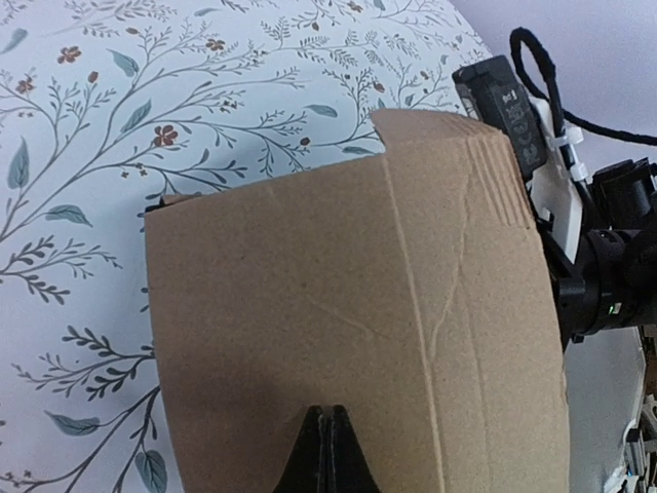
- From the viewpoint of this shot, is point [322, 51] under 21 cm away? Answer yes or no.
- No.
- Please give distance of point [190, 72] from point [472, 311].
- 22 cm.
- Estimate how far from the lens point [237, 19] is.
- 23 cm.
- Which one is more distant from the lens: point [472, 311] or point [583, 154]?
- Point [583, 154].
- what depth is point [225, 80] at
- 21 cm.
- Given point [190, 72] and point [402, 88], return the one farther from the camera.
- Point [402, 88].
